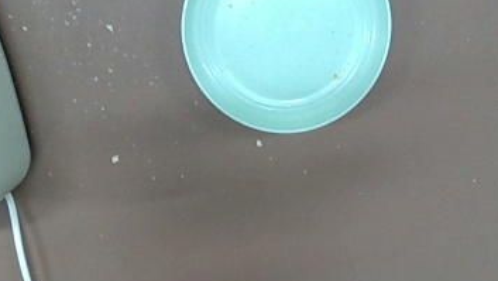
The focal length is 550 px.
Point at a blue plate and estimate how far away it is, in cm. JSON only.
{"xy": [287, 16], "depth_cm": 53.1}
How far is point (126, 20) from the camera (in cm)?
53.3
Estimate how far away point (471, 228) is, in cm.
61.0
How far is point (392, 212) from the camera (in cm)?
60.2
